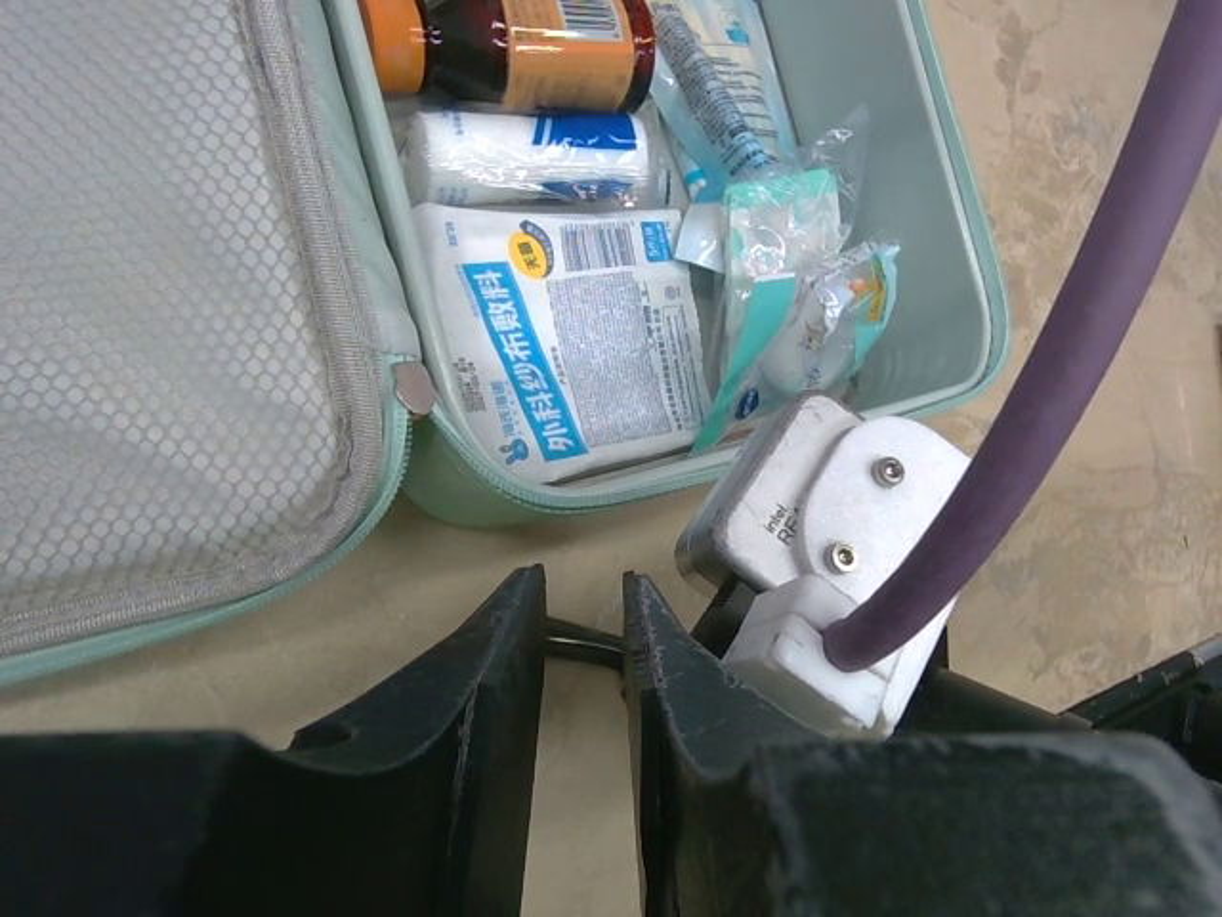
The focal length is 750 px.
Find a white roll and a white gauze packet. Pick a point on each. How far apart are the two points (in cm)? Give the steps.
White roll: pixel (464, 157), depth ≈ 24.3 cm
White gauze packet: pixel (566, 310), depth ≈ 26.3 cm
Difference across the image ≈ 5.6 cm
Depth difference = 26.3 - 24.3 = 2.0 cm
Straight-line distance = √(difference across the image² + depth difference²) = √(5.6² + 2.0²) = 5.9 cm
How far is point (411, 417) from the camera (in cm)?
17.5
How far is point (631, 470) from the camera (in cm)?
27.1
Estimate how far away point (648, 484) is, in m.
0.203
